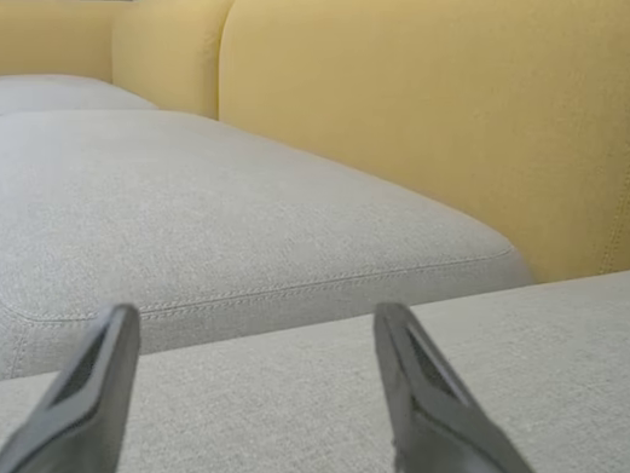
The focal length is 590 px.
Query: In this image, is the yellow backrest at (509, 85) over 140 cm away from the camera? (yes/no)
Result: No.
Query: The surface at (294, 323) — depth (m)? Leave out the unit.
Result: 0.49
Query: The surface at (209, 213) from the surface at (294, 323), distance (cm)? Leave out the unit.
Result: 16
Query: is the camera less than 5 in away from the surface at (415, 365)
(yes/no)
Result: Yes.
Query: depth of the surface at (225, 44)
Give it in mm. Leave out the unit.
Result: 1475
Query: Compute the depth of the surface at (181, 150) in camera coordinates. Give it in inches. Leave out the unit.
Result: 35
